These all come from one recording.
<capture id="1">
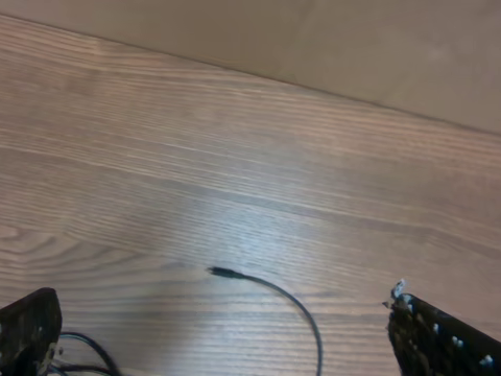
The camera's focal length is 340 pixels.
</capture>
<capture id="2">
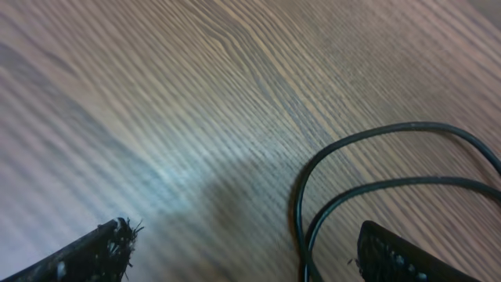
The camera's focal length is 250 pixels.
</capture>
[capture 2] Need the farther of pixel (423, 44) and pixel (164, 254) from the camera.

pixel (423, 44)

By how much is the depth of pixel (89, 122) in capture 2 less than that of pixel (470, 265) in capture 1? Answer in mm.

302

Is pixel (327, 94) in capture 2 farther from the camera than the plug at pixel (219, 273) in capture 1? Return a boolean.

false

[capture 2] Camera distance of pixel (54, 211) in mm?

138

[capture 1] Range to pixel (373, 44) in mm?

369

